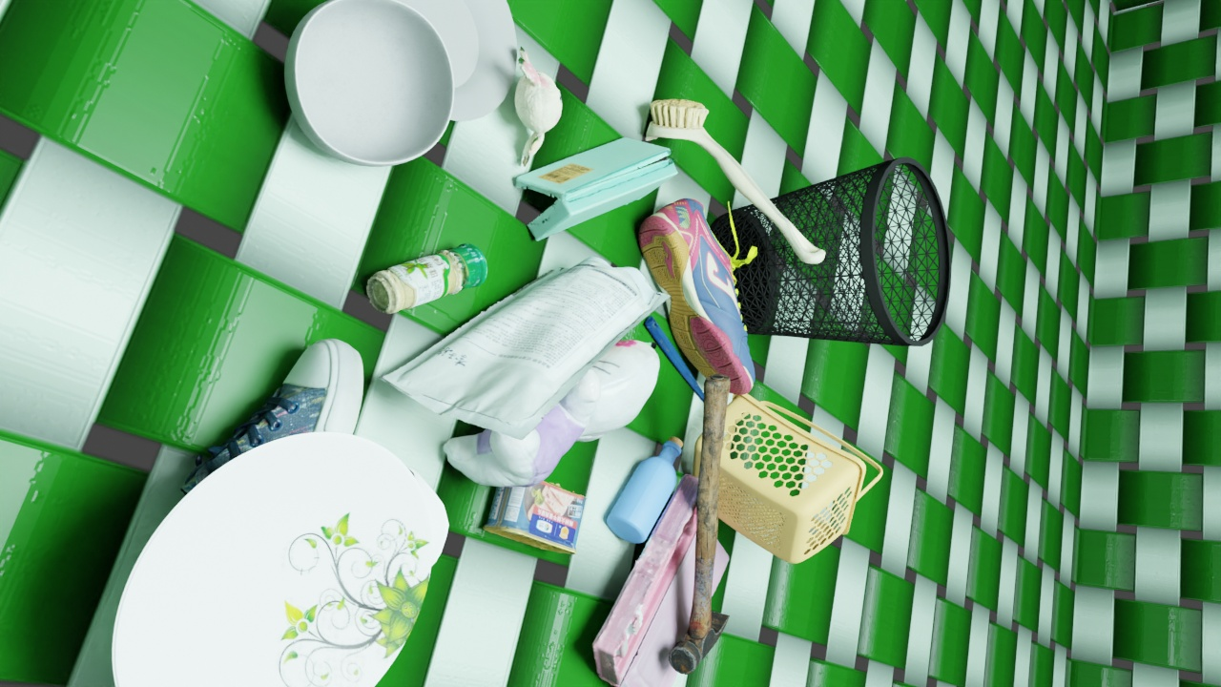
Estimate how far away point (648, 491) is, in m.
0.959
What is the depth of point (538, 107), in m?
0.835
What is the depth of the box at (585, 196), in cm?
92.4
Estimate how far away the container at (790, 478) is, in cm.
104.8
